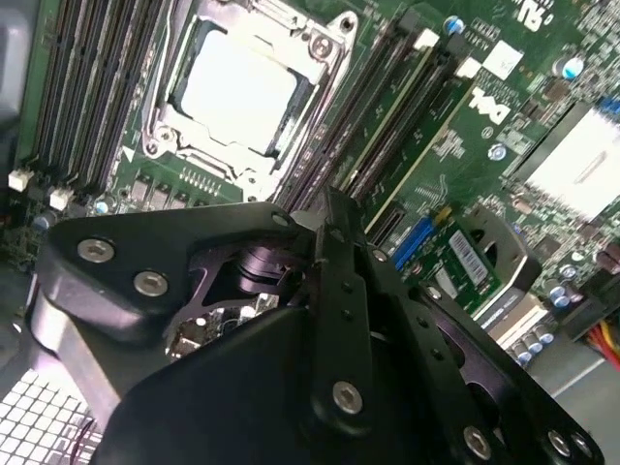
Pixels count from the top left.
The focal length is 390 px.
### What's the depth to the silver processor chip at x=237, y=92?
Looks like 17.0 centimeters.

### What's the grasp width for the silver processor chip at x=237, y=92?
Something like 4.3 centimeters.

